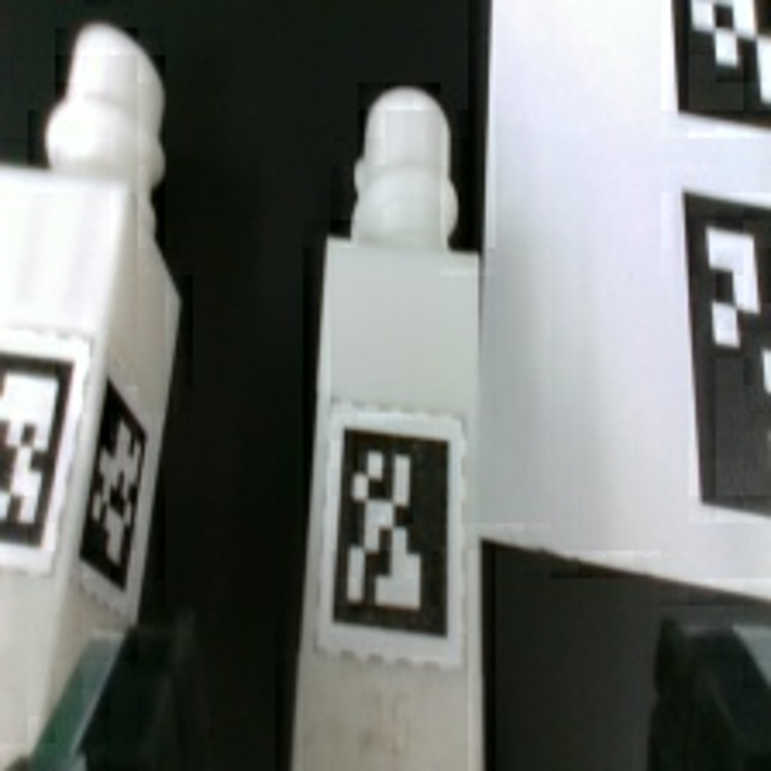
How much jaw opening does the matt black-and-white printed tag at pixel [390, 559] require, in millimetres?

The matt black-and-white printed tag at pixel [390, 559]: about 24 millimetres.

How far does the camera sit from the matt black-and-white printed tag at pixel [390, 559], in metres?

Somewhere near 0.094 metres.

